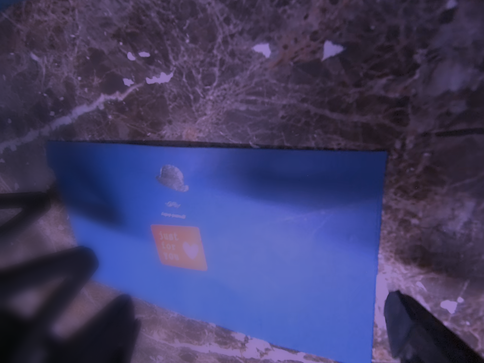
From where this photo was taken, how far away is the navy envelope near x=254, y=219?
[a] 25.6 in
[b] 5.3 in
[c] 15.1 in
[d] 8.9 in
b
